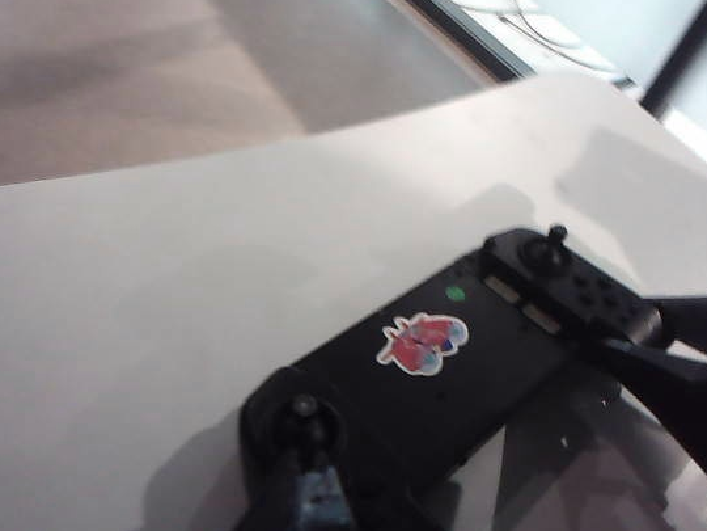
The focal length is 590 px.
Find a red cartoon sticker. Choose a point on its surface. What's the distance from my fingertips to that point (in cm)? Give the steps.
Where the fingertips would meet: at (302, 474), depth ~ 9.5 cm
Red cartoon sticker: at (420, 340), depth ~ 28.7 cm
Ahead = object depth - fingertip depth = 28.7 - 9.5 = 19.2 cm
Right of the fingertips ~ 3.8 cm
Down from the fingertips ~ 1.2 cm
Straight-line distance = sqrt(ahead**2 + right**2 + down**2) = sqrt(19.2**2 + 3.8**2 + 1.2**2) = 19.6 cm
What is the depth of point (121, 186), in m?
0.348
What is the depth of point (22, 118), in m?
1.326
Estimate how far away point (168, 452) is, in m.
0.255
